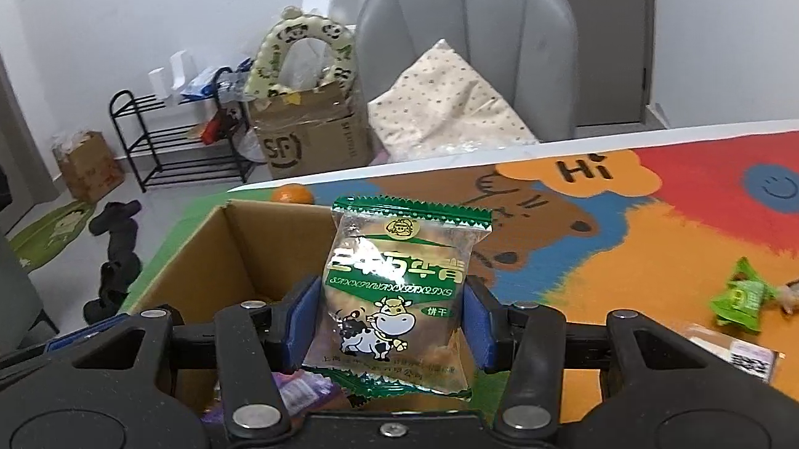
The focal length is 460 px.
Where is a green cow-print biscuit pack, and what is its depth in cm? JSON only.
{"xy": [388, 333], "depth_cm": 12.4}
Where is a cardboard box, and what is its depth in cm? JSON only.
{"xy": [90, 170], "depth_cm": 206.0}
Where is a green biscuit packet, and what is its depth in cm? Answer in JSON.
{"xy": [740, 302], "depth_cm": 23.0}
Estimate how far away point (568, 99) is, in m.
0.865
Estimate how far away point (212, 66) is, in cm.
194.6
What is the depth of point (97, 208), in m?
2.035
